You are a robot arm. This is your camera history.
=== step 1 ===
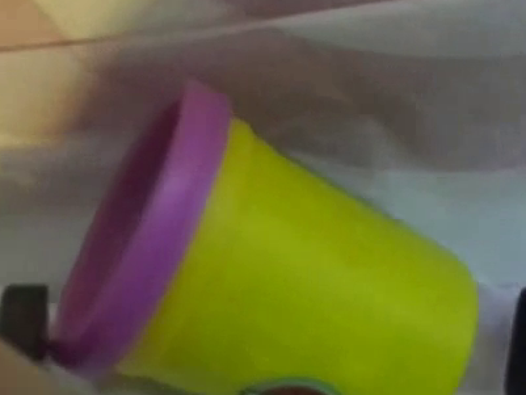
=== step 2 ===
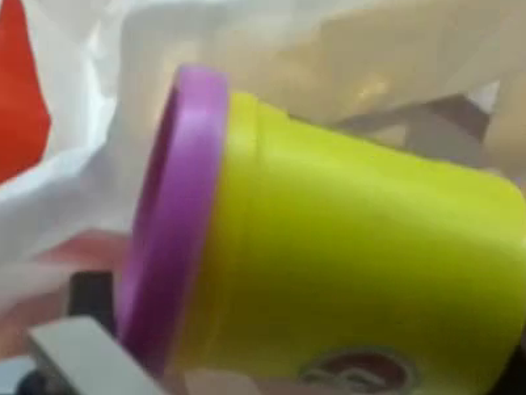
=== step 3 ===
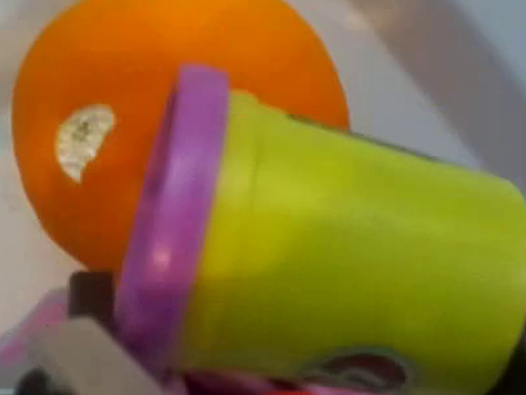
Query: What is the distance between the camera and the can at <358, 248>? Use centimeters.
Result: about 13.8 centimeters
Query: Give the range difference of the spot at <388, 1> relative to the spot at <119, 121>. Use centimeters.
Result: about 3.6 centimeters
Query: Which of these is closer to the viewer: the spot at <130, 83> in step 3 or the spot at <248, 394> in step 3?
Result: the spot at <130, 83> in step 3
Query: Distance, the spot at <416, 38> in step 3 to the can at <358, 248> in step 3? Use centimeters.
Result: about 10.7 centimeters
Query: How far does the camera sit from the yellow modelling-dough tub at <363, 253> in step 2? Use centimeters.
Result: about 13.2 centimeters
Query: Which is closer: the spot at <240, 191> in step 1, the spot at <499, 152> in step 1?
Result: the spot at <240, 191> in step 1
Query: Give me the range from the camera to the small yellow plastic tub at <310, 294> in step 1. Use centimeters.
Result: about 14.0 centimeters
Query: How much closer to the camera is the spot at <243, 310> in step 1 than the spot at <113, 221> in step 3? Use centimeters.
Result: 6.4 centimeters
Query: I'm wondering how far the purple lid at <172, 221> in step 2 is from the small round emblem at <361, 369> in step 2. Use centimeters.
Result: about 3.6 centimeters
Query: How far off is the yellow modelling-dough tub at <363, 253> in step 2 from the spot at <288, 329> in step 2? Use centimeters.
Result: about 1.4 centimeters
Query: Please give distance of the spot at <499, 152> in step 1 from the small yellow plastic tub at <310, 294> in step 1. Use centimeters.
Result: about 5.2 centimeters
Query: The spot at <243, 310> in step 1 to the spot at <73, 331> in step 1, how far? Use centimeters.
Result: about 2.4 centimeters
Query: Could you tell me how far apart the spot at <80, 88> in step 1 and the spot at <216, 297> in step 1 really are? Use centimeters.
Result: about 5.7 centimeters
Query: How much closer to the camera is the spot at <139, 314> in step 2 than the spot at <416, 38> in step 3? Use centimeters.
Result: 10.6 centimeters
